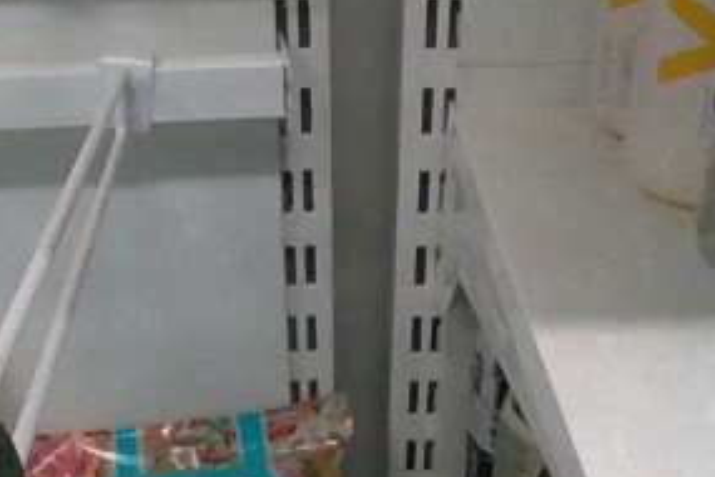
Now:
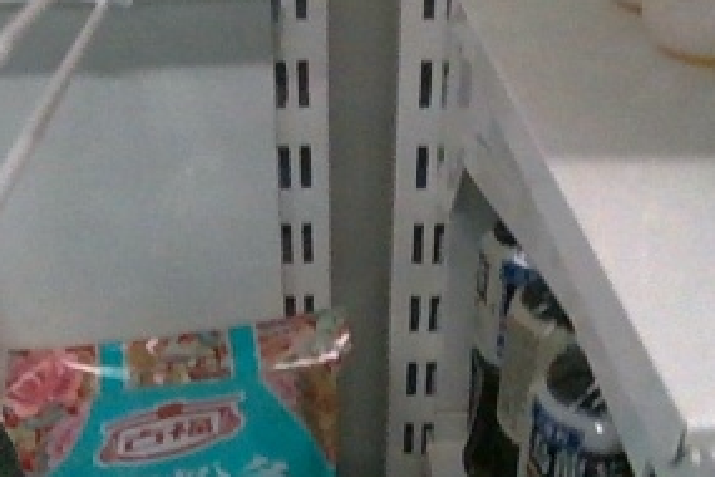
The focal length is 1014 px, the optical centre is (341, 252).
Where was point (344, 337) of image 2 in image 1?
[347, 422]
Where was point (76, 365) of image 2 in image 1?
[93, 449]
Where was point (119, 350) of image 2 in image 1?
[134, 435]
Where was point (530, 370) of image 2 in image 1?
[520, 475]
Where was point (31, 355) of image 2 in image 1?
[51, 439]
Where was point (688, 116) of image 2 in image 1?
[662, 269]
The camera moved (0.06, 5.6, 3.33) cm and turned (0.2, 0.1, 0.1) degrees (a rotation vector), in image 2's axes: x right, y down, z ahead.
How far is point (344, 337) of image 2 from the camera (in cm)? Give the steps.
In image 1: (347, 422)
Lens distortion: small
With the camera's turn undone = (347, 422) rotated by (-0.2, -0.1, -0.1) degrees = (346, 426)
Parallax in y = 426 − 337 = 89 px
Pixels from centre = 426 − 252 = 174 px
Depth = (focal length × move down − pixels from centre × move ahead) ÷ parallax = (1014 × 5.6 − 174 × 3.33) ÷ 89 = (5678.4 − 579.42) ÷ 89 = 5098.98 ÷ 89 = 57.3 cm
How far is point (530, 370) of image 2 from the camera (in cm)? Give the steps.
In image 1: (520, 475)
Lens distortion: small
With the camera's turn undone = (520, 475) rotated by (-0.2, -0.1, -0.1) degrees = (519, 478)
Parallax in y = 478 − 370 = 108 px
Pixels from centre = 478 − 252 = 226 px
Depth = (focal length × move down − pixels from centre × move ahead) ÷ parallax = (1014 × 5.6 − 226 × 3.33) ÷ 108 = (5678.4 − 752.58) ÷ 108 = 4925.82 ÷ 108 = 45.6 cm
